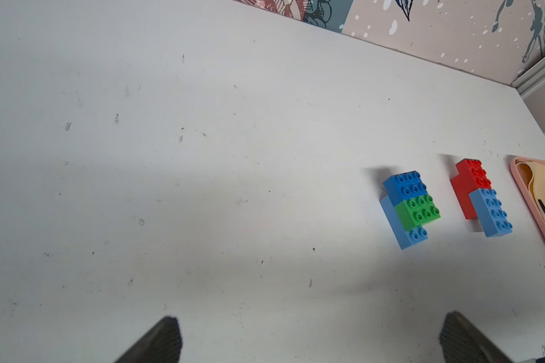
Operator: depth from camera for the blue brick at <492, 216>
Answer in m.
Robot: 0.394 metres
Operator: In which lateral direction, left or right, does the blue brick at <492, 216> sit relative to the gripper?
Robot: right
